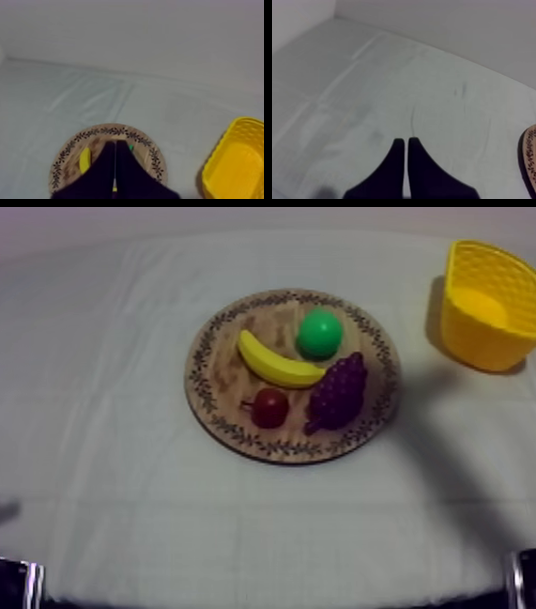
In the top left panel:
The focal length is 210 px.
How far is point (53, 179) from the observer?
49.0cm

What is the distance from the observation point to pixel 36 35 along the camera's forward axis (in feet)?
2.257

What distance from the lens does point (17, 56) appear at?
0.837 m

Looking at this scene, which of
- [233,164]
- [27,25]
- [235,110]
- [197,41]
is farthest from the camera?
[27,25]

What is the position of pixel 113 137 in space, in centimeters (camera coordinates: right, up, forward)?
(-5.0, -10.3, 54.8)

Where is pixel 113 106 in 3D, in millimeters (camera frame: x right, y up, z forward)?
(-56, -20, 619)

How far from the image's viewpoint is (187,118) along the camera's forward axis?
56.4 centimetres

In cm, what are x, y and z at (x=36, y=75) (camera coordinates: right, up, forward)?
(-38.2, 9.6, 75.1)

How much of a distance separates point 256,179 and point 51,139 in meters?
0.583

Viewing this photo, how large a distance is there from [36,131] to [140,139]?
0.332 meters

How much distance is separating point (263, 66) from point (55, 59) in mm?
742

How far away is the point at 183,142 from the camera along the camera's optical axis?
0.524 meters

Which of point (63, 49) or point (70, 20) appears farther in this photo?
point (63, 49)

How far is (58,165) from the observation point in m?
0.515

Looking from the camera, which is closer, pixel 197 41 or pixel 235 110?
pixel 197 41

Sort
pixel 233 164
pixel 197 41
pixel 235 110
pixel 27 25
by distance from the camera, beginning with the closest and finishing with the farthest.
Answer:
pixel 233 164
pixel 197 41
pixel 235 110
pixel 27 25

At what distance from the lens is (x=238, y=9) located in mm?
403

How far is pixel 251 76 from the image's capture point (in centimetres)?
53.8

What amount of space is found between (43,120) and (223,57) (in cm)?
57.8

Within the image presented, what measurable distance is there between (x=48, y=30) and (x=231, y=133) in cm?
65.7

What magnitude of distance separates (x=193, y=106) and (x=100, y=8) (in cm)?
38.6

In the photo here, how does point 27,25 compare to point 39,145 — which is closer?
point 39,145

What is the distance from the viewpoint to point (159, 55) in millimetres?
600
